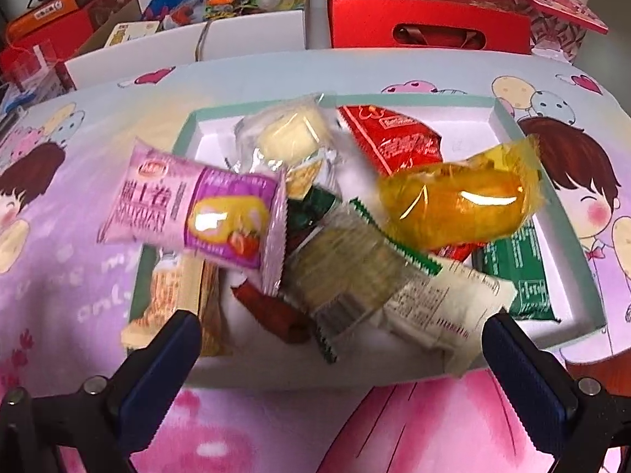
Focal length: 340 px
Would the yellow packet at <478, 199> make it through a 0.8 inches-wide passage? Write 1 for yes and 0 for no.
0
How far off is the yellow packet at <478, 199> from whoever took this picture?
6.6 inches.
